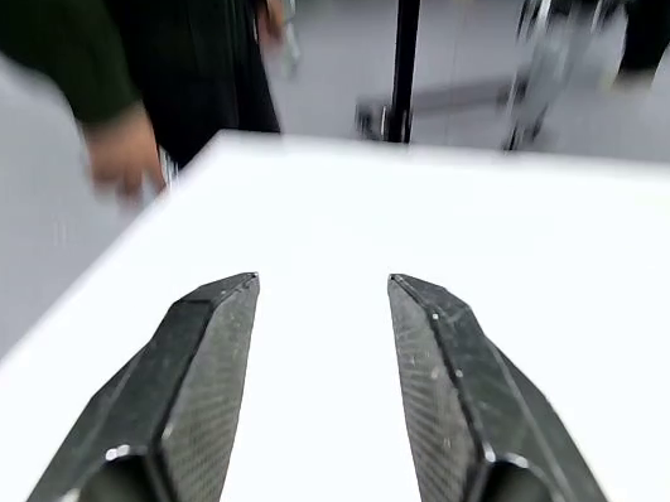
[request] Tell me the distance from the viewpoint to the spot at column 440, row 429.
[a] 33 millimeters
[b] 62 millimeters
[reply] b
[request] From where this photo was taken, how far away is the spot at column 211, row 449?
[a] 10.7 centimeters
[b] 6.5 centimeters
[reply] b
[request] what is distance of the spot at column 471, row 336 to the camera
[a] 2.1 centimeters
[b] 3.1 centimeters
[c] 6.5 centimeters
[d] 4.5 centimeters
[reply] c
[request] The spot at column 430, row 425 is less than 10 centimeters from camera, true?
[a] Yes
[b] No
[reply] a
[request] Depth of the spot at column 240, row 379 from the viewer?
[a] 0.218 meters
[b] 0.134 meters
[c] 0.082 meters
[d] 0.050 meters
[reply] c
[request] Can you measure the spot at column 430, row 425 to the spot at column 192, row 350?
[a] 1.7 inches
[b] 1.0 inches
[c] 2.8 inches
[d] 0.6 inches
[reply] a
